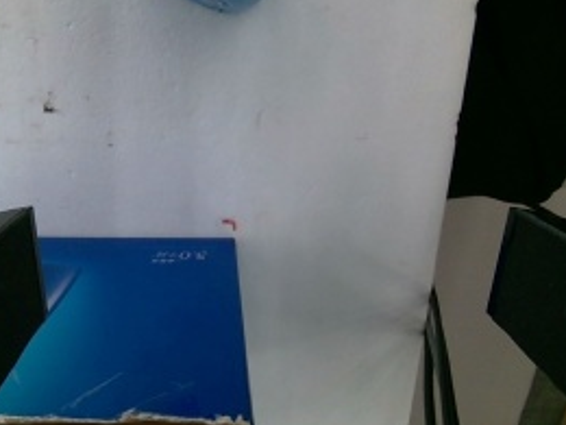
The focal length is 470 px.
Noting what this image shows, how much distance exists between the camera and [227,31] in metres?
0.28

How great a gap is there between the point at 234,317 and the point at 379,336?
0.573 feet

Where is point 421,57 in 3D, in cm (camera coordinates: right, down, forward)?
(8.3, -9.4, 30.0)

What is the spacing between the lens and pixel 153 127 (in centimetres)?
28.9

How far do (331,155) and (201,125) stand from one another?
8.7cm

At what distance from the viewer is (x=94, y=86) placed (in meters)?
0.28

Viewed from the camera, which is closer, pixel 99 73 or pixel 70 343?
pixel 70 343

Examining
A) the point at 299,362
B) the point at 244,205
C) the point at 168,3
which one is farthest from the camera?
the point at 299,362

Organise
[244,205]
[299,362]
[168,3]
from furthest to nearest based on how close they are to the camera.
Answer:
[299,362]
[244,205]
[168,3]

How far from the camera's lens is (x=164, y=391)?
177 millimetres

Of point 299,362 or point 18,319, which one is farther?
point 299,362

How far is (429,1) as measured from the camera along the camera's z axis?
289 millimetres

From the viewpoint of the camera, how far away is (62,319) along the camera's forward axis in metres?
0.21

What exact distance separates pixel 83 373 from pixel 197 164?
0.16 m

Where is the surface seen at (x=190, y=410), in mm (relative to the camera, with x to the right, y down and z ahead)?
(-34, 72, 169)

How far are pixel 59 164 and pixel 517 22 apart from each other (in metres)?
0.32

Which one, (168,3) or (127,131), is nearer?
(168,3)

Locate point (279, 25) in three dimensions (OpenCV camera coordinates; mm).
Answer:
(-3, -110, 280)

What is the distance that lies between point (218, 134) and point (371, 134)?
0.10m

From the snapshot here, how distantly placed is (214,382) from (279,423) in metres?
0.23

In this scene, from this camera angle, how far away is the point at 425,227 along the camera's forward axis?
1.120 feet

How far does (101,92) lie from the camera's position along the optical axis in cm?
27.7

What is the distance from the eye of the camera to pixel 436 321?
355mm
